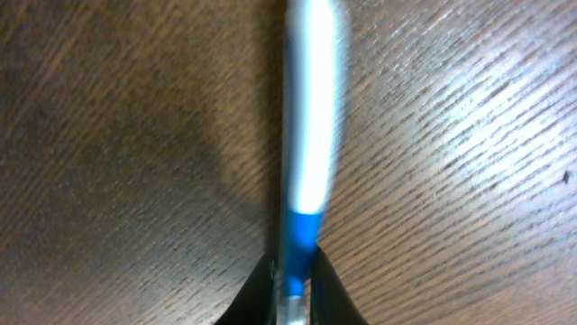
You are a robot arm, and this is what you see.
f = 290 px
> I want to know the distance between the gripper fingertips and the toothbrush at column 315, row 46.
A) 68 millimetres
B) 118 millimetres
A
